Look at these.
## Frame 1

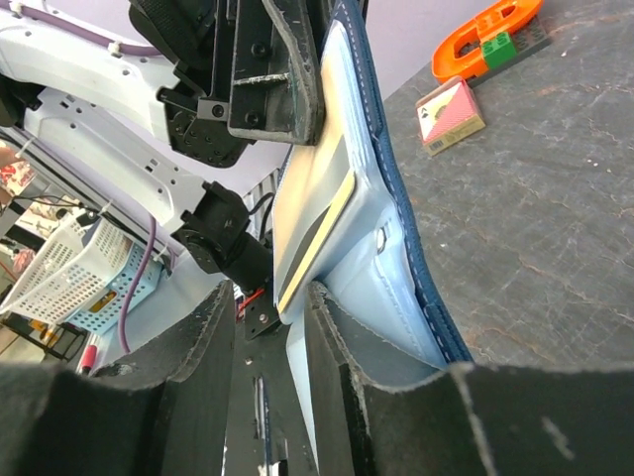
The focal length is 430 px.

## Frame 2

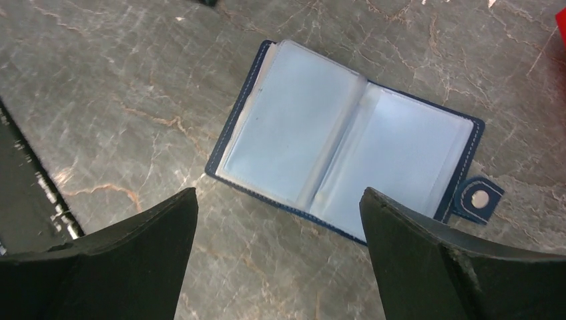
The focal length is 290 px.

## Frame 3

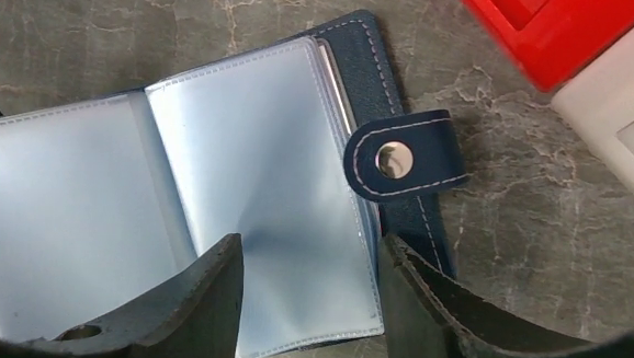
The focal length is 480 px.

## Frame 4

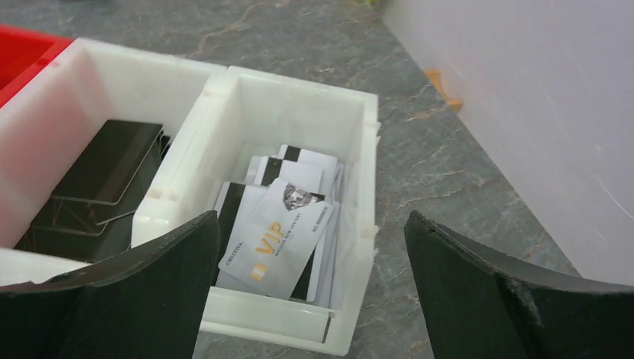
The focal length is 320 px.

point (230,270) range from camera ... 0.22 m
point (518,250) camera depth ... 0.28 m
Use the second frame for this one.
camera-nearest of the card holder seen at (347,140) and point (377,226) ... point (377,226)
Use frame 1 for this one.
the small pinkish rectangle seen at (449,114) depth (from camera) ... 0.51 m
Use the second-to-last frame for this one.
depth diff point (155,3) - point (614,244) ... 0.05 m
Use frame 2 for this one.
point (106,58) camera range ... 0.23 m
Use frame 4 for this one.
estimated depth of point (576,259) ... 0.32 m
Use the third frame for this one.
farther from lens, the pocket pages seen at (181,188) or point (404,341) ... the pocket pages seen at (181,188)
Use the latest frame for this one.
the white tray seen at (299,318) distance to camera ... 0.19 m
